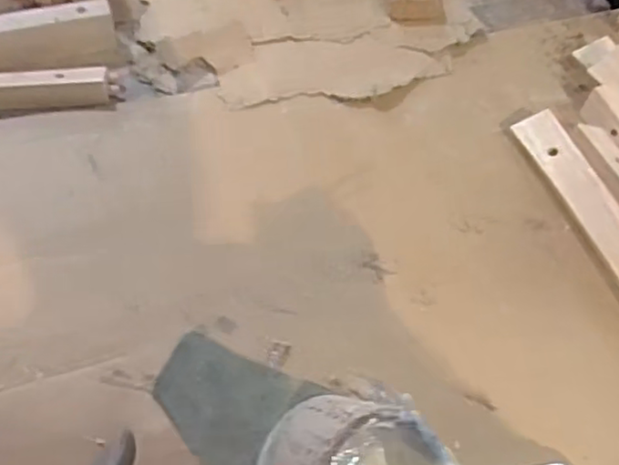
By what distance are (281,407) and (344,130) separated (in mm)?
372

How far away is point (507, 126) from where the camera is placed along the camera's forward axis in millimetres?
675

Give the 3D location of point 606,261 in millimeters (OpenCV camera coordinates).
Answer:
(250, 23, 582)

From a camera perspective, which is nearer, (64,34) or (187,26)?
(64,34)

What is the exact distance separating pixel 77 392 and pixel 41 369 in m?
0.034

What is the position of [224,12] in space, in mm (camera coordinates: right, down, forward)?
(-96, -250, 729)

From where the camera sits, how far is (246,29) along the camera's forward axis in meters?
0.715

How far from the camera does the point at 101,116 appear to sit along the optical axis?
630mm

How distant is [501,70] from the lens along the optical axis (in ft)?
2.383

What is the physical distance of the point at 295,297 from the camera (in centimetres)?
53.9

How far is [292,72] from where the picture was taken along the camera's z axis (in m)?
0.684

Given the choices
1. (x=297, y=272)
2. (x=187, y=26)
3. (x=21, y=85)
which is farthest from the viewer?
(x=187, y=26)

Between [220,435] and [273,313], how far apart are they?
0.232 meters

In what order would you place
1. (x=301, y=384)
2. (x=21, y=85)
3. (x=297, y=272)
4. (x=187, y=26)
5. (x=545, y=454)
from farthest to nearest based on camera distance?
(x=187, y=26) → (x=21, y=85) → (x=297, y=272) → (x=545, y=454) → (x=301, y=384)

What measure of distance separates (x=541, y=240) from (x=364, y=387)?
0.305 metres

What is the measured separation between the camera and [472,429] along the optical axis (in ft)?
1.661

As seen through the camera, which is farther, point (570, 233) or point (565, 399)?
point (570, 233)

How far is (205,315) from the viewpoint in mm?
531

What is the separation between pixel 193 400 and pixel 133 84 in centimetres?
45.0

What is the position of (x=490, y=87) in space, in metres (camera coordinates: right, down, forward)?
(0.192, -0.154, 0.710)

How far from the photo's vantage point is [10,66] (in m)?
0.645

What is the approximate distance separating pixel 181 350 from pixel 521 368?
1.101ft

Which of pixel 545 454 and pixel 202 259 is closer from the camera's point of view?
pixel 545 454
